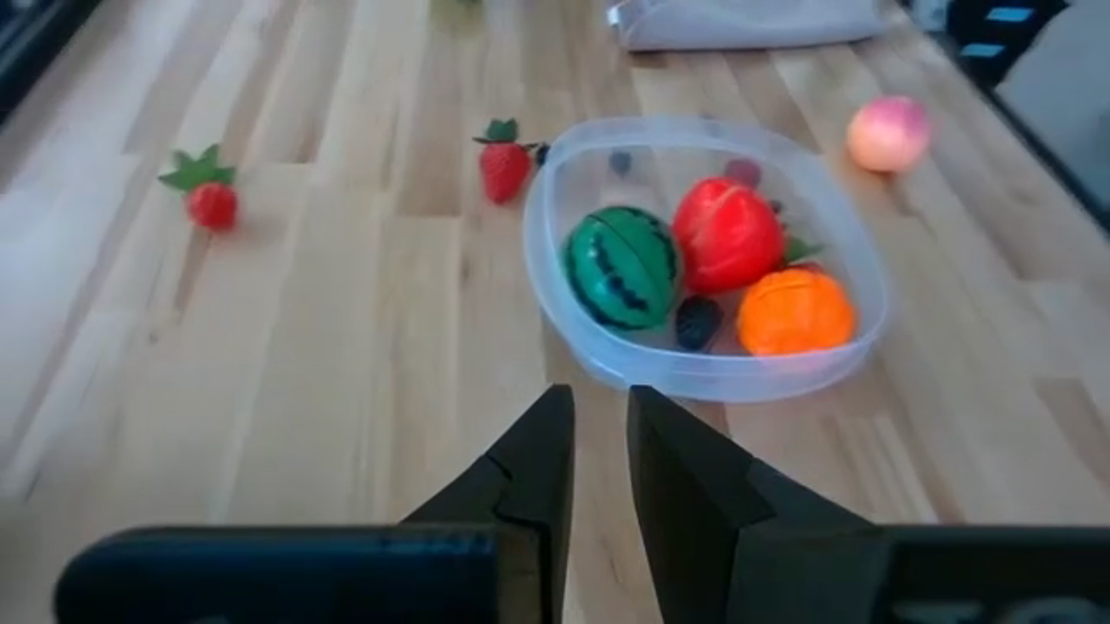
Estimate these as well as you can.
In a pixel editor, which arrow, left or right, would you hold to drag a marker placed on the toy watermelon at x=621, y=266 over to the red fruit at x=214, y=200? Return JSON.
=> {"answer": "left"}
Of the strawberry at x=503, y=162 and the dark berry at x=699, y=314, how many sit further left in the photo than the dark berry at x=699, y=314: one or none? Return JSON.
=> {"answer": "one"}
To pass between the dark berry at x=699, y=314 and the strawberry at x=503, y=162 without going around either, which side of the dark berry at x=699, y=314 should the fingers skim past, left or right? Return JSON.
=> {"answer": "left"}
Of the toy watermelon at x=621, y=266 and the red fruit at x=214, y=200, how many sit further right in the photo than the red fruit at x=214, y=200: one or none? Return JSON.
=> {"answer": "one"}
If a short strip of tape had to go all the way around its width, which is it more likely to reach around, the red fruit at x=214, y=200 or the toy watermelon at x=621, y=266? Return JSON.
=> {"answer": "the red fruit"}
